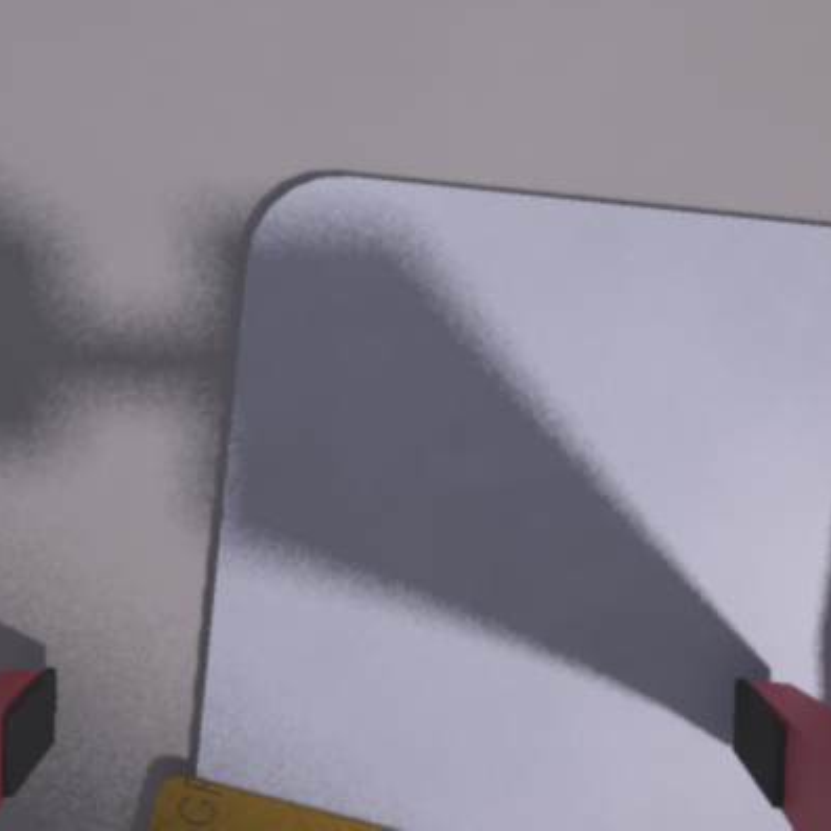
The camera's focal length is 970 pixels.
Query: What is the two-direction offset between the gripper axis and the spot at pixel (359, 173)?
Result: Approximately 0.2 in left and 2.9 in up.
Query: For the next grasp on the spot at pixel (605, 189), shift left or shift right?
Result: Right, judging by the image.
